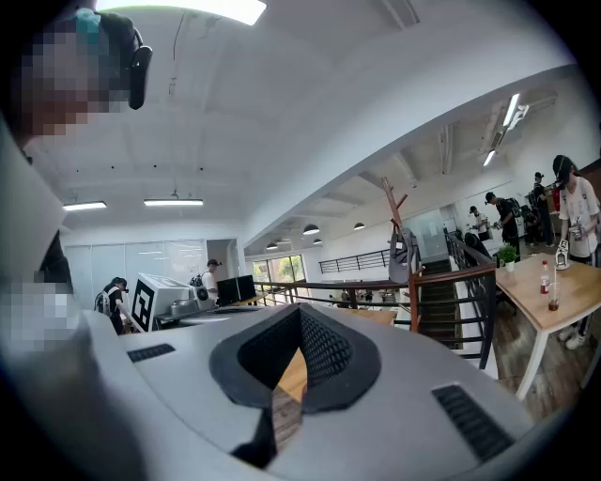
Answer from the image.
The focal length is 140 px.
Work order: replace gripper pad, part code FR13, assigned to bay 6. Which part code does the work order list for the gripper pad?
FR13
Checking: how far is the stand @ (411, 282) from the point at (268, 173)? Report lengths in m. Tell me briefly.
Estimated: 2.9 m.
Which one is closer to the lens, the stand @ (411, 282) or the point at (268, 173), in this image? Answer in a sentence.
The stand @ (411, 282) is closer.
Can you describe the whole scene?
This is a wide, fisheye view of a bright indoor workspace with white walls and a white ceiling. A grey device with a black textured piece fills the foreground, and behind it are railings, a staircase and a coat rack. Several people in caps stand around the room, one of them by a wooden table with bottles and a plant on it.
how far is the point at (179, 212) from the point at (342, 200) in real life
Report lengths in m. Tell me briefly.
5.5 m or so.
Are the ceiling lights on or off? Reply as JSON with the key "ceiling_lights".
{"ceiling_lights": "on"}
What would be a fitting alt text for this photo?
A fisheye view over a grey gripper with black jaws shows a bright white workspace where several people in black caps are busy near tables and a staircase.
